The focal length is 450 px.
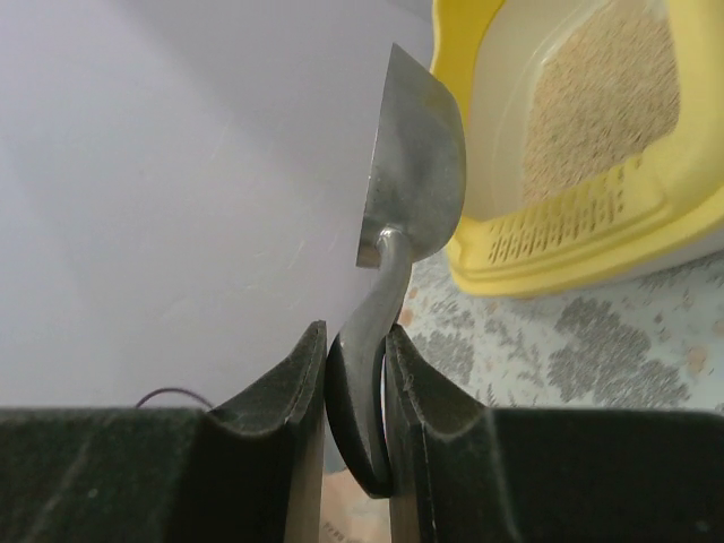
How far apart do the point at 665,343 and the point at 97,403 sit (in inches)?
31.75

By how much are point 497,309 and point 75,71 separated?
682 millimetres

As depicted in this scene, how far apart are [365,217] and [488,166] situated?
0.359 meters

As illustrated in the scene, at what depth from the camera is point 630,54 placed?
1.296ft

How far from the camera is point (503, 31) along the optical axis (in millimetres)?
509

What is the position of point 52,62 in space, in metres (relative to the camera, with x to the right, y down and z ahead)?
(-0.448, -0.309, 0.636)

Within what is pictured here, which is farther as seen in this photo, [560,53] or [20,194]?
[20,194]

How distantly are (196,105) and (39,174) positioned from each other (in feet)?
0.832

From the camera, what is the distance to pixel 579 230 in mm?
290

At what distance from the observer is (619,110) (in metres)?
0.381

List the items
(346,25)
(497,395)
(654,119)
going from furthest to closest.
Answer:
(346,25), (497,395), (654,119)

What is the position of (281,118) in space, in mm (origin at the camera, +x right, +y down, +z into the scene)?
(-138, -269, 755)

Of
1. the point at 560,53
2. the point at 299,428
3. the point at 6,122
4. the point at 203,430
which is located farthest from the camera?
the point at 6,122

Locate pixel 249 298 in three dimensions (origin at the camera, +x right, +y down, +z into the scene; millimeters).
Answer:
(-202, 39, 794)

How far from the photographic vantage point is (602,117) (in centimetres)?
39.4

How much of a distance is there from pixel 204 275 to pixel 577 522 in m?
0.786

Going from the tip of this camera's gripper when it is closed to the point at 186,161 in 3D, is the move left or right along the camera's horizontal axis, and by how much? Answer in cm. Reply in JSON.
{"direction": "left", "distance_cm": 28.6}

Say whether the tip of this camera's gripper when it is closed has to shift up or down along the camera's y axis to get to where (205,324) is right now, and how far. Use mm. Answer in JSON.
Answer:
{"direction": "down", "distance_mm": 64}

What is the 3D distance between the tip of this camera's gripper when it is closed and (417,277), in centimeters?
53.0

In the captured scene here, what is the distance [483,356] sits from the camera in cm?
48.5

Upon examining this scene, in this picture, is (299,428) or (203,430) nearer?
(203,430)

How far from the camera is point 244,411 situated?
0.076 metres

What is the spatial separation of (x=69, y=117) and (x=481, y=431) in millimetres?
804

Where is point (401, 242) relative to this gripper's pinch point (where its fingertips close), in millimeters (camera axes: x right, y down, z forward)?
(16, -32, 17)

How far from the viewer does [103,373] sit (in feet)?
2.420

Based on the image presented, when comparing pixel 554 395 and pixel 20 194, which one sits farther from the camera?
pixel 20 194

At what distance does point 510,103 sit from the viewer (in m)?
0.521
